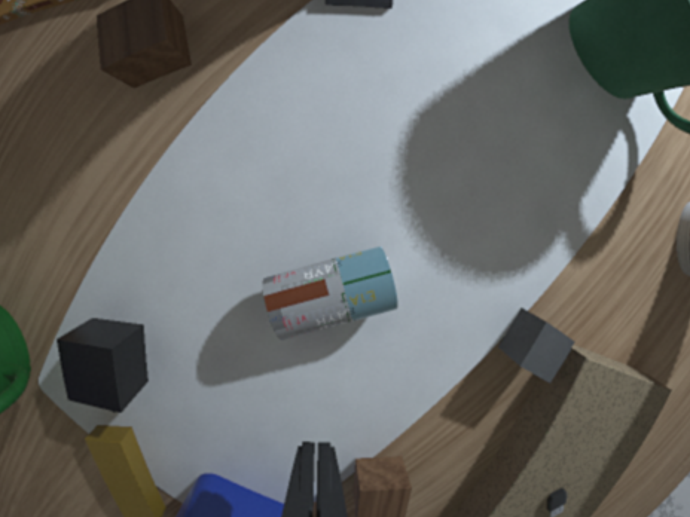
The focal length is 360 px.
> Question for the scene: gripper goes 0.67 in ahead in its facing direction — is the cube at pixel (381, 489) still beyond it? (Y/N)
Y.
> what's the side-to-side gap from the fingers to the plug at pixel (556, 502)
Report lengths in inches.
Compared with the fingertips, the plug at pixel (556, 502) sits off to the side by 7.1 in to the right.
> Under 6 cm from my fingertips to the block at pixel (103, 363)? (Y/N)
N.
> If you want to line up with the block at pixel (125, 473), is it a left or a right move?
Horizontally, the block at pixel (125, 473) is offset from the gripper to the left.
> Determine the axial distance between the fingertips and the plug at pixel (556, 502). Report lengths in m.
The fingertips would come level with the plug at pixel (556, 502) after a forward move of 0.024 m.
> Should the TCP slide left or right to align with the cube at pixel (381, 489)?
The side of the gripper that the cube at pixel (381, 489) is on is the right.
